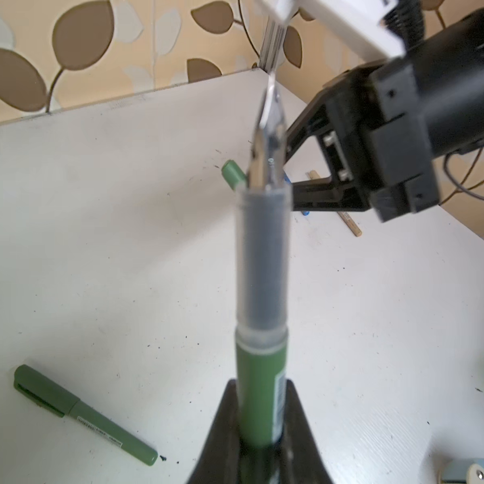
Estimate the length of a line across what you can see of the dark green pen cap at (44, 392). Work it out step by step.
Real size ~ 5.6 cm
Edges: (15, 373), (70, 409)
Apparent size = sqrt((70 - 15)**2 + (409 - 373)**2) = 66 px
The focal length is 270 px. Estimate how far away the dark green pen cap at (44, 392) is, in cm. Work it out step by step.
Depth = focal length * real size / apparent size = 270 * 5.6 / 66 = 22.9 cm
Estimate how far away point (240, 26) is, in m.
0.60
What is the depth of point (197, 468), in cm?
6.0
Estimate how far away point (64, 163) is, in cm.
37.4
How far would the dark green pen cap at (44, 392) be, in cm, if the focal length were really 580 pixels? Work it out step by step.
Depth = focal length * real size / apparent size = 580 * 5.6 / 66 = 49.2 cm
